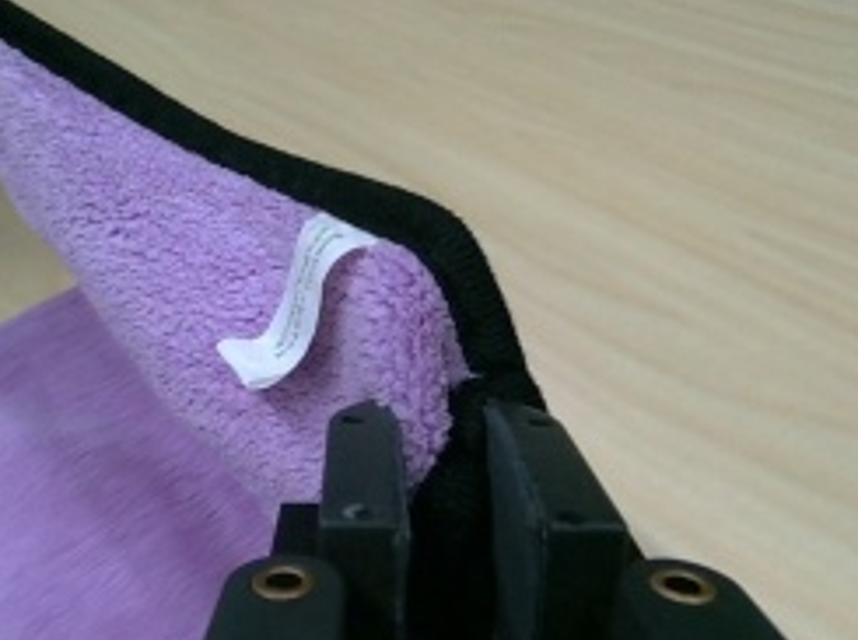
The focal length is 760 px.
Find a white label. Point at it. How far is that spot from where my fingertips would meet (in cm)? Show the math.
Where the fingertips would meet: pixel (422, 463), depth ≈ 11.2 cm
White label: pixel (292, 306), depth ≈ 11.7 cm
Ahead = object depth − fingertip depth = 11.7 − 11.2 = 0.5 cm
Right of the fingertips ≈ -2.0 cm
Down from the fingertips ≈ -2.4 cm
Distance = √(ahead² + right² + down²) = √(0.5² + (-2.0)² + (-2.4)²) = 3.2 cm
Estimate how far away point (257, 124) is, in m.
0.323
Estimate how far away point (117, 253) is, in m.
0.144
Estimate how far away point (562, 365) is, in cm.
21.6
